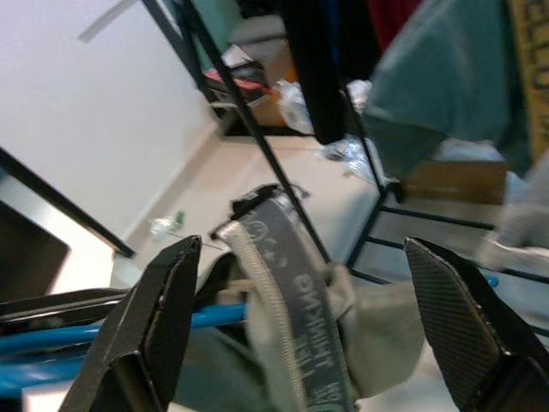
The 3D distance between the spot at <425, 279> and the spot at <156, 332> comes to 7 cm.
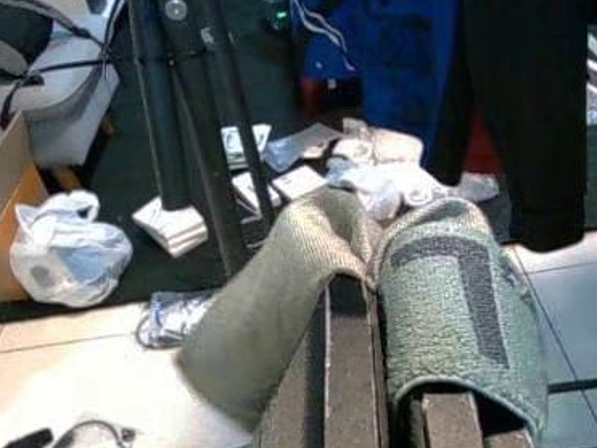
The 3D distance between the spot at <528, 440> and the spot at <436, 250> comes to 3 cm.
